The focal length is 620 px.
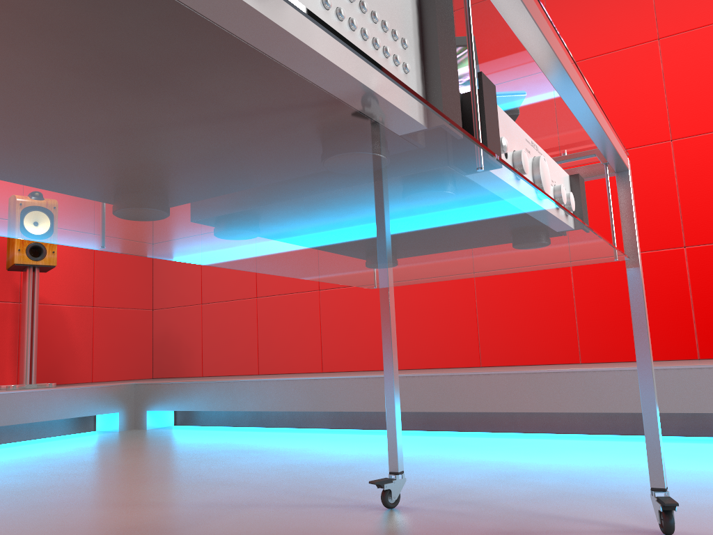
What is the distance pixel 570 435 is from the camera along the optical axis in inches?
92.5

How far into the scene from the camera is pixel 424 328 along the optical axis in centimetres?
340

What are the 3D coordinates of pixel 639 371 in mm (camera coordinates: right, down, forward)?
(511, 188, 1115)

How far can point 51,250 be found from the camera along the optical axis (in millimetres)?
3314

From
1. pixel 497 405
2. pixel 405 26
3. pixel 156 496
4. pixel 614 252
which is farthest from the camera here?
pixel 497 405

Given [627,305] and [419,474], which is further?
[627,305]

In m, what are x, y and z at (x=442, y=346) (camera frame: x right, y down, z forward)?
(0.46, 0.43, 3.34)

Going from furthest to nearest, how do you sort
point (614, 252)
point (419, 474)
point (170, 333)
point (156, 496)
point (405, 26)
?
point (170, 333)
point (419, 474)
point (156, 496)
point (614, 252)
point (405, 26)

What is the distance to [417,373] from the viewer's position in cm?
272

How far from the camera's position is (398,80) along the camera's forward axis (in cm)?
35

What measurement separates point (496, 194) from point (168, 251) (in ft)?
1.44

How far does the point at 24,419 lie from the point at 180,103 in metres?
3.00

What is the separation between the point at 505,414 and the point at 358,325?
1279mm

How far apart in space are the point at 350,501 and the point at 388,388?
286 millimetres

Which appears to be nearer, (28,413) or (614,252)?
(614,252)

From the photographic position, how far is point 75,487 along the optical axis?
5.74 ft

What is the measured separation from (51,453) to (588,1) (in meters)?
3.26

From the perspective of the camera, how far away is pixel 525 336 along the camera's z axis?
311 centimetres

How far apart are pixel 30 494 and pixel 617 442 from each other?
1.83m

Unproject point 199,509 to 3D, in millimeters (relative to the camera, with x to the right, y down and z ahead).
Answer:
(-360, 555, 1415)

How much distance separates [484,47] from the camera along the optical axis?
0.74 m

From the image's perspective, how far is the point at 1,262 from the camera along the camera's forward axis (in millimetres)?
3649

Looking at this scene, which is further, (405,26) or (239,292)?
(239,292)
